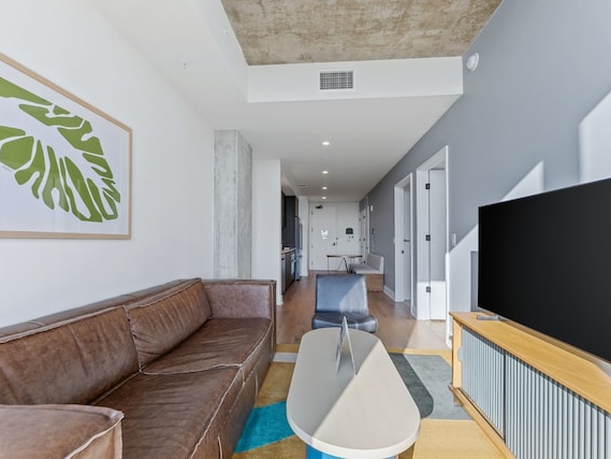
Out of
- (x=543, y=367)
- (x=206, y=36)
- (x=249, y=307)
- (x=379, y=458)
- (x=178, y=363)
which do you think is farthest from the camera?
(x=249, y=307)

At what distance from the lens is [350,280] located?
3.15 metres

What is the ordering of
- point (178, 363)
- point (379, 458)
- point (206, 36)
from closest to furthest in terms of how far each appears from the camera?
point (379, 458), point (178, 363), point (206, 36)

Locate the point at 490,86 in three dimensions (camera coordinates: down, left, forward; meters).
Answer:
(-1.12, -1.45, 2.39)

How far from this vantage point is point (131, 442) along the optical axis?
978mm

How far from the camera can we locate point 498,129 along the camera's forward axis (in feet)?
7.48

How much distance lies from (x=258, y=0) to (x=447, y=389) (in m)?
3.14

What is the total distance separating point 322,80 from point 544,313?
101 inches

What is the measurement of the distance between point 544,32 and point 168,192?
287 centimetres

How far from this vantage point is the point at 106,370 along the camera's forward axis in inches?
53.0

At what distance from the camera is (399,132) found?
12.5ft

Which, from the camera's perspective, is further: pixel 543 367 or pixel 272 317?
pixel 272 317

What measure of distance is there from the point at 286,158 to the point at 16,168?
3925 millimetres

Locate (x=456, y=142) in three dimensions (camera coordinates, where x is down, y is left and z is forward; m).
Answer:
(-0.85, -1.48, 2.99)

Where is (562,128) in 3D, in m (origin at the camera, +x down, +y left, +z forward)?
(-0.55, -1.39, 1.66)

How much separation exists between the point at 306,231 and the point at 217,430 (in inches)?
341

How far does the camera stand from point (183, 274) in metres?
2.95

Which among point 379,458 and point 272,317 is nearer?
point 379,458

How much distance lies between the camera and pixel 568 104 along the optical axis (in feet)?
5.29

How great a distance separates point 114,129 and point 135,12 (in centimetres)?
71

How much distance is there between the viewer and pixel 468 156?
2.75 metres

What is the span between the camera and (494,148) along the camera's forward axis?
2334mm

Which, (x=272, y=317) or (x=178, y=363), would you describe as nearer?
(x=178, y=363)
